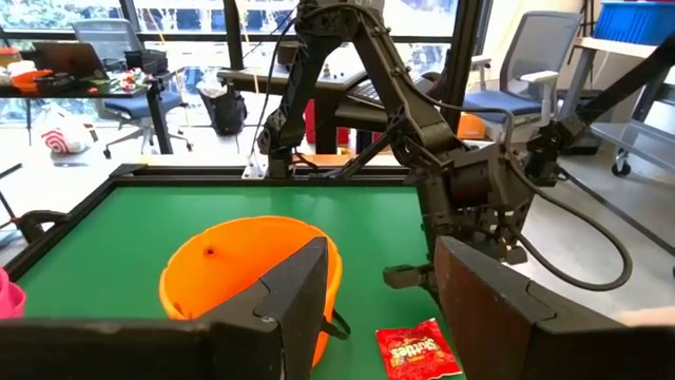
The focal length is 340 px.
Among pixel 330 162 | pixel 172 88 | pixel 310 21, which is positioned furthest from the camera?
pixel 172 88

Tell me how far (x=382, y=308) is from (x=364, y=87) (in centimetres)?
82.7

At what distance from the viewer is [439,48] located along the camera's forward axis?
10.932 feet

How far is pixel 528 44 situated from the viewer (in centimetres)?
250.6

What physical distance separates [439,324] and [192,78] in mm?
3451

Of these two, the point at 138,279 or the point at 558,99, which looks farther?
the point at 558,99

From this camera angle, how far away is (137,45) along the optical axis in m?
2.88

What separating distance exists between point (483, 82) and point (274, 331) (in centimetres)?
306.3

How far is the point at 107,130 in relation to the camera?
3.01 metres

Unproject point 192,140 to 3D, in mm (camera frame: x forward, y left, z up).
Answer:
(3134, 1364, 484)

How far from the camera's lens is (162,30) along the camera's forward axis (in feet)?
9.95

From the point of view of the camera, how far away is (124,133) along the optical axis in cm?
292.0

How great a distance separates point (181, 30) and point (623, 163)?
12.547ft

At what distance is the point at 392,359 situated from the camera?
405 mm

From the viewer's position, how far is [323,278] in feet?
0.31

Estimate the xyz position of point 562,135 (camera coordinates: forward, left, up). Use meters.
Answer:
(0.710, -0.465, 0.121)

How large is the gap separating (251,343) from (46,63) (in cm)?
243.6

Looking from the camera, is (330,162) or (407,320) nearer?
(407,320)

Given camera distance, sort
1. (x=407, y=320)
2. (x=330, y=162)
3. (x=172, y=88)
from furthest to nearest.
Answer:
(x=172, y=88) → (x=330, y=162) → (x=407, y=320)

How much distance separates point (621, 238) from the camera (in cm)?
197.5

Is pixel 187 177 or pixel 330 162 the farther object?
pixel 330 162

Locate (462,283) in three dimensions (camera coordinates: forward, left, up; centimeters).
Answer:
(8.1, -2.9, -2.1)

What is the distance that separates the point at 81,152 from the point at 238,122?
1.31 m
